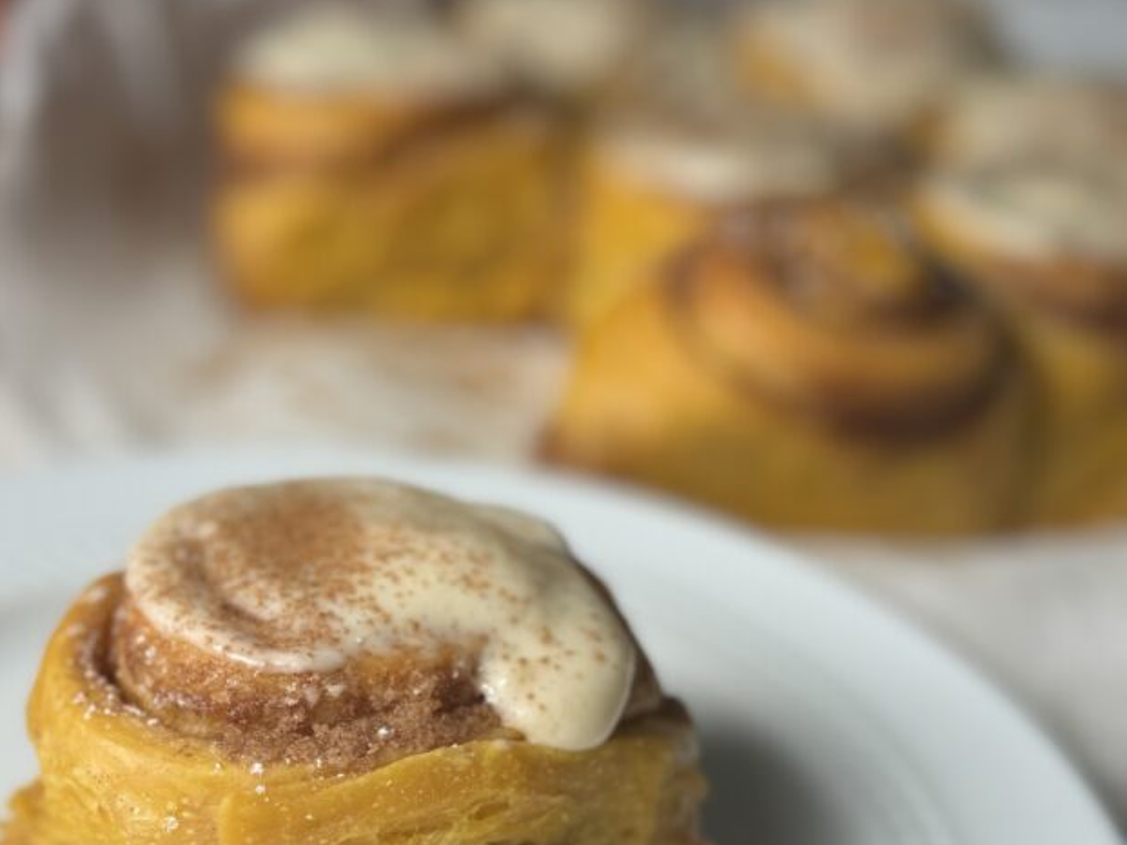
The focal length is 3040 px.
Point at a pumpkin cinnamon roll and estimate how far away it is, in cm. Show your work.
Pixel: (352, 786)
Edge pixels: (35, 747), (697, 820)
Size in pixels = sqrt((697 - 35)^2 + (820 - 747)^2) = 666 px
Physical size: about 7.6 cm
Distance = focal length * physical size / size in pixels = 3040 * 7.6 / 666 = 34.7 cm
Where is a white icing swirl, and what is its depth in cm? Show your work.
Pixel: (389, 593)
Edge pixels: (140, 537), (636, 651)
Size in pixels = sqrt((636 - 140)^2 + (651 - 537)^2) = 509 px
Physical size: about 5.8 cm
Distance = focal length * physical size / size in pixels = 3040 * 5.8 / 509 = 34.6 cm
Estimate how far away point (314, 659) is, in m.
0.34
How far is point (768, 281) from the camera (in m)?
0.48
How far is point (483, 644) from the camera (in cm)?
34.3
